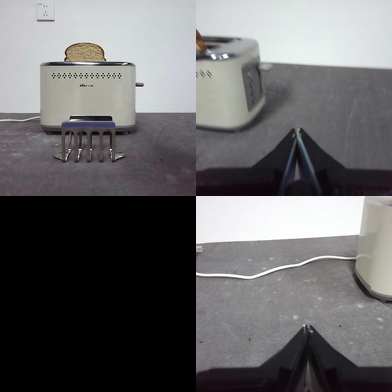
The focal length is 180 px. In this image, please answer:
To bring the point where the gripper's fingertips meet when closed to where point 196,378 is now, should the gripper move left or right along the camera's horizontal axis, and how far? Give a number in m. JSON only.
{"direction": "left", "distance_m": 0.038}

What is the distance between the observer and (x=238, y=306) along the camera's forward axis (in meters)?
0.366

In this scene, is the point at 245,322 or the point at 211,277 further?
the point at 211,277

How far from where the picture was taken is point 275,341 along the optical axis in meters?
0.282

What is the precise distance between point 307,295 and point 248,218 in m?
0.474

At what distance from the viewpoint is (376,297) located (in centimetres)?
34.2

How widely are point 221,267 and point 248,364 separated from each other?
35.7 cm

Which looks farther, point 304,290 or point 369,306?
point 304,290

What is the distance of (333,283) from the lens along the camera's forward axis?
1.367ft

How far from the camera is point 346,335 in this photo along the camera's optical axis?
28.1 cm

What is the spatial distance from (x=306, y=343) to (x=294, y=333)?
185mm

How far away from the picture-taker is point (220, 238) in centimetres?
74.6

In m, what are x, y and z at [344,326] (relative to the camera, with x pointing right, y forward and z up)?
(0.082, 0.299, -0.053)

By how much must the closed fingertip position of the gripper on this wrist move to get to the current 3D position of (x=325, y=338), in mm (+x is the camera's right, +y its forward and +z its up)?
(38, 147, -41)

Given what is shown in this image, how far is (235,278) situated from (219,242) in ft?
1.112

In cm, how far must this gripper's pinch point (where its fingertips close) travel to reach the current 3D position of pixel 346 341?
16.1

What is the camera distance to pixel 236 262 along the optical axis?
557mm

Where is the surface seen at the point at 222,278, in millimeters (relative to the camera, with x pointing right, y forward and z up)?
(-177, 474, 39)

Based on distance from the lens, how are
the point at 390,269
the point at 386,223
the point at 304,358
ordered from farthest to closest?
1. the point at 390,269
2. the point at 386,223
3. the point at 304,358

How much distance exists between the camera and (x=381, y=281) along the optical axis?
32.1 cm

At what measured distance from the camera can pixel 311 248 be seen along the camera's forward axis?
24.92 inches

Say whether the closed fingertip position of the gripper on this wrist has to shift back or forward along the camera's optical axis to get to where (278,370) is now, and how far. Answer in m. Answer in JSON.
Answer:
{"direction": "back", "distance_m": 0.075}

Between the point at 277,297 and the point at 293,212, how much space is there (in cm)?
45.0

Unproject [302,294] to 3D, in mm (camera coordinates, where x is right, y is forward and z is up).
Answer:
(18, 386, -2)

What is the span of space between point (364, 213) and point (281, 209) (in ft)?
1.407

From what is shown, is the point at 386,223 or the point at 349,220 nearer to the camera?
the point at 386,223

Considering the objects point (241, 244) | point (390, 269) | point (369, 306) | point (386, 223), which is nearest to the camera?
point (386, 223)
